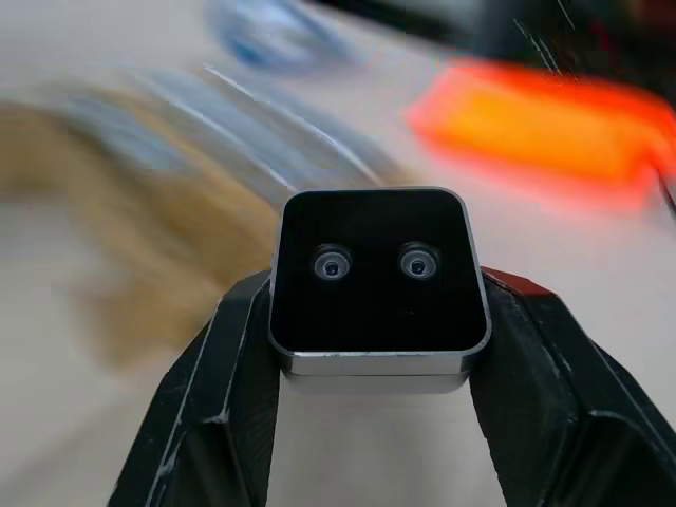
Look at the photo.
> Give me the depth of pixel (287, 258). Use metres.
0.086 metres
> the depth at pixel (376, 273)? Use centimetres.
8.3 centimetres
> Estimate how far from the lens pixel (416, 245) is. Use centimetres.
8.6 centimetres
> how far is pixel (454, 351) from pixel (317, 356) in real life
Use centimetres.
2.4 centimetres
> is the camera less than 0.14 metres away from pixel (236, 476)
yes
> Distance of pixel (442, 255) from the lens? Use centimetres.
8.4 centimetres
